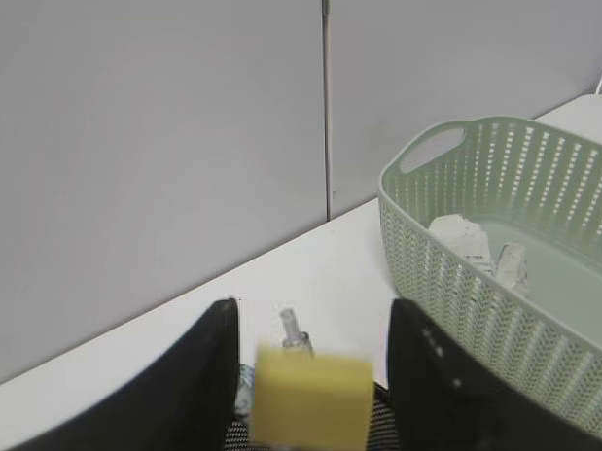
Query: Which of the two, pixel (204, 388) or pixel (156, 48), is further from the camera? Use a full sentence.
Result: Of pixel (204, 388) and pixel (156, 48), the more remote from the camera is pixel (156, 48).
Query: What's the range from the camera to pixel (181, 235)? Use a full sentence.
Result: The depth of pixel (181, 235) is 0.32 m.
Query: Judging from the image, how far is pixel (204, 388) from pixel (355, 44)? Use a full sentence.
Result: The real-world distance between pixel (204, 388) and pixel (355, 44) is approximately 0.28 m.
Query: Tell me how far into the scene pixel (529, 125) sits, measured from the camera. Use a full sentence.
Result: From the viewpoint of this photo, pixel (529, 125) is 0.34 m away.
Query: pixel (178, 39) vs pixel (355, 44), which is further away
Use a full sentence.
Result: Between pixel (178, 39) and pixel (355, 44), the object deeper in the scene is pixel (355, 44).
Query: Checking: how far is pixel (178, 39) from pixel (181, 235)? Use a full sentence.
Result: The real-world distance between pixel (178, 39) and pixel (181, 235) is approximately 0.13 m.
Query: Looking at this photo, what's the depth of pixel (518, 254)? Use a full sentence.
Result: Pixel (518, 254) is at a depth of 0.32 m.
